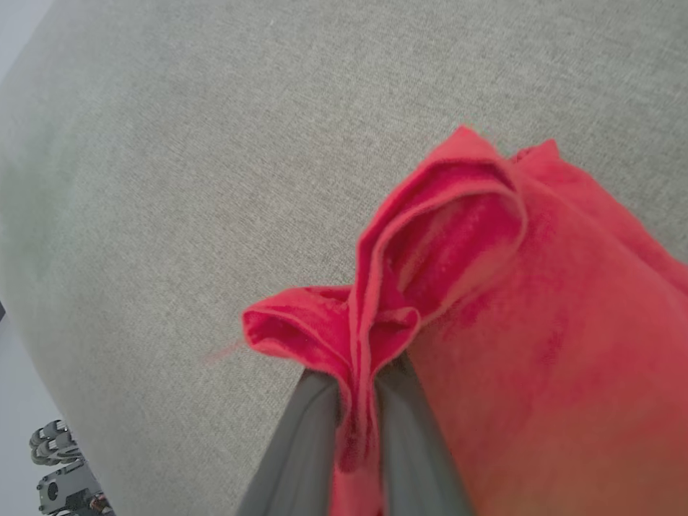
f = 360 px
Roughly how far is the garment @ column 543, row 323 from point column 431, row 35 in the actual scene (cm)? 14.4
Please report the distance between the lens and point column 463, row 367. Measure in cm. 11.7
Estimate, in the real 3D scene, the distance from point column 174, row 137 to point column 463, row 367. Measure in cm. 20.4
